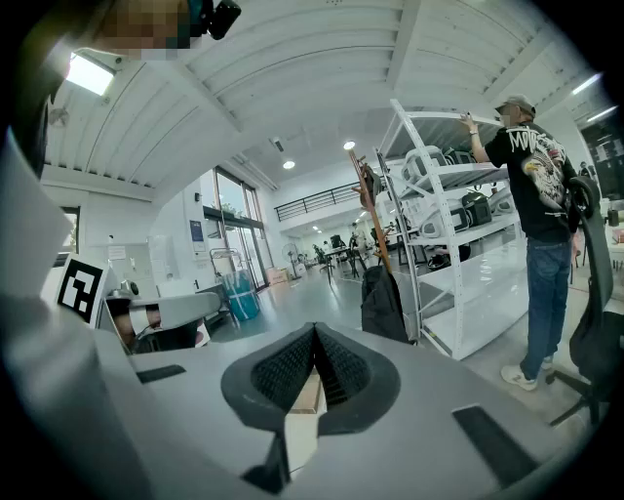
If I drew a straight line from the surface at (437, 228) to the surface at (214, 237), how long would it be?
around 4.5 m

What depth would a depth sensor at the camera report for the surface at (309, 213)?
around 6.3 m

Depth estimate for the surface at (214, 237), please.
around 3.5 m

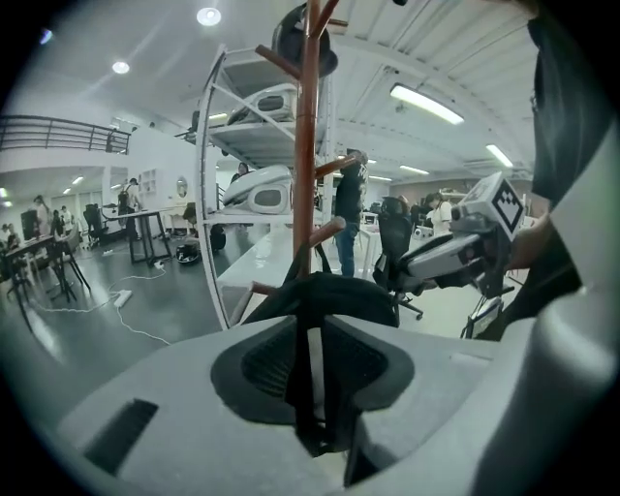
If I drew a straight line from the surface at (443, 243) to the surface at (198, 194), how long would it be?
around 0.8 m

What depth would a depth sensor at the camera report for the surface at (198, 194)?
around 0.5 m

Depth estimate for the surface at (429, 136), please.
around 2.4 m

